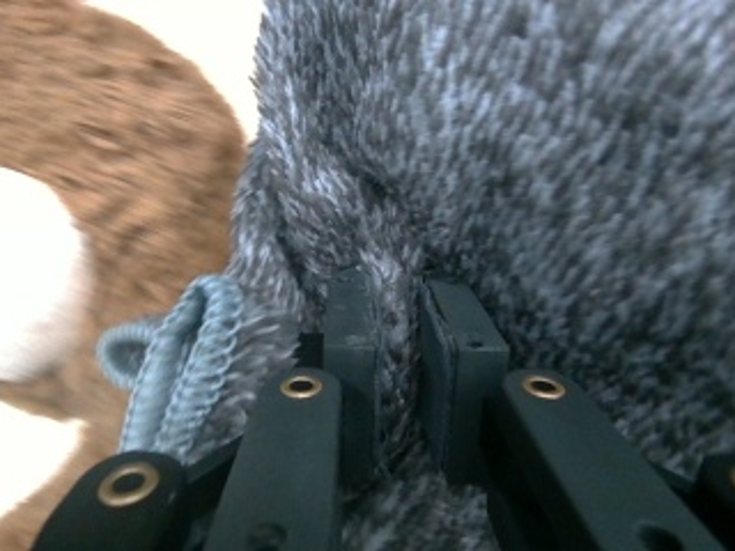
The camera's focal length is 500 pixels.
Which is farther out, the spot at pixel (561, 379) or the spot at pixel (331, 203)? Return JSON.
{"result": "spot at pixel (331, 203)"}

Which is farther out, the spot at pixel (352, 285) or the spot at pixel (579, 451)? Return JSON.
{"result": "spot at pixel (352, 285)"}

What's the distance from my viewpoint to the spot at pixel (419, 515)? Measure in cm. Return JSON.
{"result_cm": 9.2}

